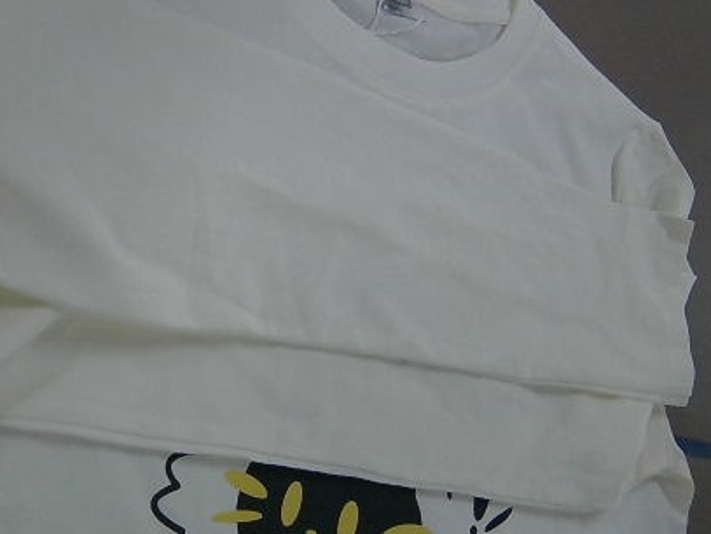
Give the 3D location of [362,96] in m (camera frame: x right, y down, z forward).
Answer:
(0.003, -0.087, 0.417)

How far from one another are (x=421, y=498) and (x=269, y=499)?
84 millimetres

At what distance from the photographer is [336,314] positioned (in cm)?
38.0

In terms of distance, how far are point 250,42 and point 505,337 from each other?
7.94 inches

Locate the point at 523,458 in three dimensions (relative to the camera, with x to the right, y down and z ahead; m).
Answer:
(0.087, 0.100, 0.430)

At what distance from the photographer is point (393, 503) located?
0.38 metres

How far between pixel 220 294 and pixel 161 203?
46mm

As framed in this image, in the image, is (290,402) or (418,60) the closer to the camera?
(290,402)

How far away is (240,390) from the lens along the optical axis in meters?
0.34

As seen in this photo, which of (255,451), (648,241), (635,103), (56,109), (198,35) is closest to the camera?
(56,109)

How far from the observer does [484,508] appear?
41.5 cm

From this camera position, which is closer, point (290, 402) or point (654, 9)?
point (290, 402)

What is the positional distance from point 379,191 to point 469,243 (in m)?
0.06

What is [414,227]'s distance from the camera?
41.9 centimetres

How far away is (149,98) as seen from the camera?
346mm

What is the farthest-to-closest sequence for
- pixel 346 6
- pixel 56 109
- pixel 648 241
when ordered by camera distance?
1. pixel 648 241
2. pixel 346 6
3. pixel 56 109

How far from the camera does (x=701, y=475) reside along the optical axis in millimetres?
526

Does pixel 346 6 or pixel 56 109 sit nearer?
pixel 56 109

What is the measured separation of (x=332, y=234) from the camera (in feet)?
1.27

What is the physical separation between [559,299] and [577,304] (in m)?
0.01

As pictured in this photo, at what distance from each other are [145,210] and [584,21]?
1.123 feet

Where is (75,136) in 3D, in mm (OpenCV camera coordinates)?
(-114, -53, 323)

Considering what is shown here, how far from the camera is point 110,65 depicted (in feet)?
1.11
